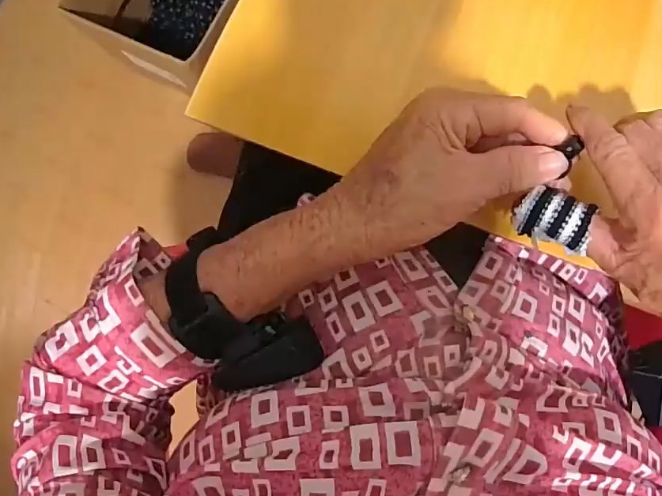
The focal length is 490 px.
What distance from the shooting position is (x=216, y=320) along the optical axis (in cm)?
25.0

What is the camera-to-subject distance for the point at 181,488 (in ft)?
0.673

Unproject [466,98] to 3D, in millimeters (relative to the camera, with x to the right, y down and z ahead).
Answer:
(64, -72, 220)

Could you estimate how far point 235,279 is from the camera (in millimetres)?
241

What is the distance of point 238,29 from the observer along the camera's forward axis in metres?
0.304

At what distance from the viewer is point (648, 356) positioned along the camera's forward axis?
26.6 cm

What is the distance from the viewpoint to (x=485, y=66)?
29.7 cm

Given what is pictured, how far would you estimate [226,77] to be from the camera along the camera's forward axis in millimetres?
303

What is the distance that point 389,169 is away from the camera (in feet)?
0.727

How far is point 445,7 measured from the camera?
29.7 cm
